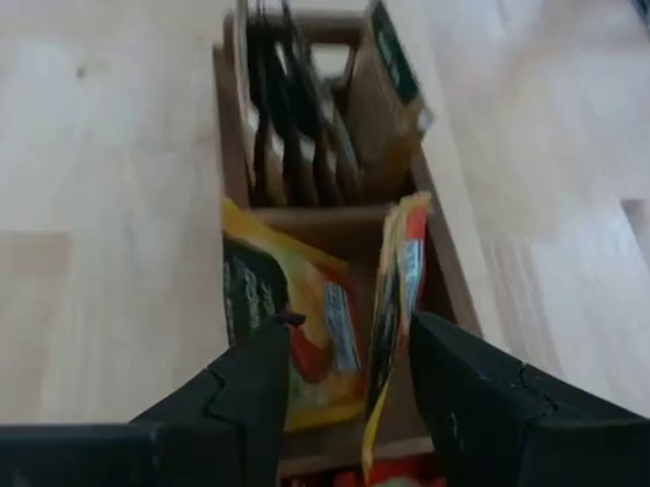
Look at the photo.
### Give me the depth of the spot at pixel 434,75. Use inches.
10.7 in

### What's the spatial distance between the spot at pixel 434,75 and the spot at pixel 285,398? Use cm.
23.7 cm

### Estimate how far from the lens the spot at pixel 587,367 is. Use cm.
20.1 cm

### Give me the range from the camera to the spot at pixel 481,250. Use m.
0.219 m

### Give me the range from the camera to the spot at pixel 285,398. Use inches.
3.6 in

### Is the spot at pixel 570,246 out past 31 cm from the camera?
nope

